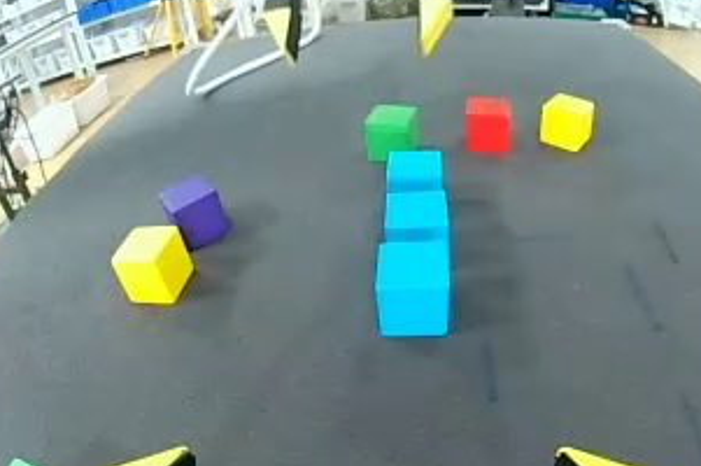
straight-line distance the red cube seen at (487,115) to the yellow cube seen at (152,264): 23.1 cm.
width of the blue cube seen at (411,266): 2.9 cm.
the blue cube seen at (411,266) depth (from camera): 20.6 cm.
